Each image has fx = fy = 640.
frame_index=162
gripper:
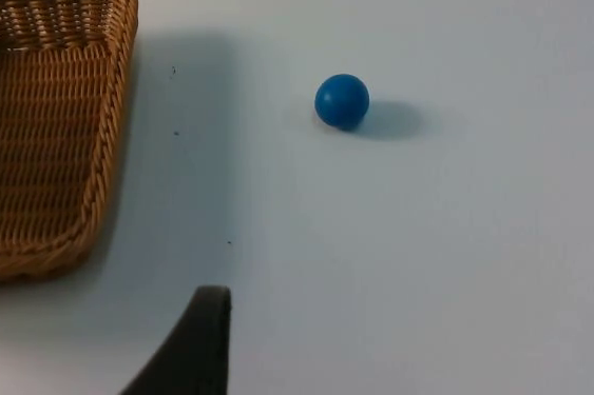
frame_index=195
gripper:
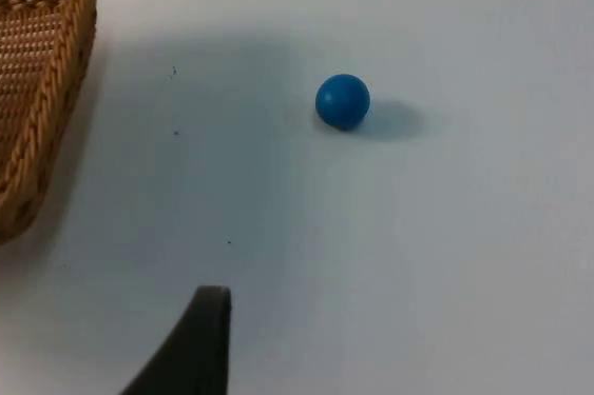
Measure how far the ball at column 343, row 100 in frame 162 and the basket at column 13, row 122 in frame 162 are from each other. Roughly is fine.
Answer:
269 millimeters
